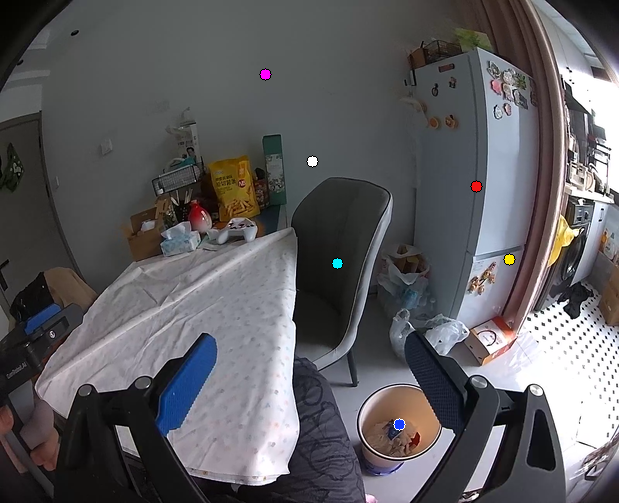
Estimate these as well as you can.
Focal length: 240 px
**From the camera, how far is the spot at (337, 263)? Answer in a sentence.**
The image puts the spot at (337, 263) at a depth of 846 mm.

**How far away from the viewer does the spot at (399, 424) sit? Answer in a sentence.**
The distance between the camera and the spot at (399, 424) comes out to 655 mm.

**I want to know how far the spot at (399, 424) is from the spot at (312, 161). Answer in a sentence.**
Measured in 3D, the distance from the spot at (399, 424) to the spot at (312, 161) is 1225 mm.

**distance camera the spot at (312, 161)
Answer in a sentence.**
The range from the camera to the spot at (312, 161) is 1135 mm.

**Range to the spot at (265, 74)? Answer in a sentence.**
The image puts the spot at (265, 74) at a depth of 881 mm.

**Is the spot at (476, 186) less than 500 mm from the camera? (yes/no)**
no

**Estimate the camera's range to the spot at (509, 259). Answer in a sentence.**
In this image, the depth of the spot at (509, 259) is roughly 871 mm.

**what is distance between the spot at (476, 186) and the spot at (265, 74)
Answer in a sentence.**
Measured point to point, the spot at (476, 186) and the spot at (265, 74) are 1089 mm apart.

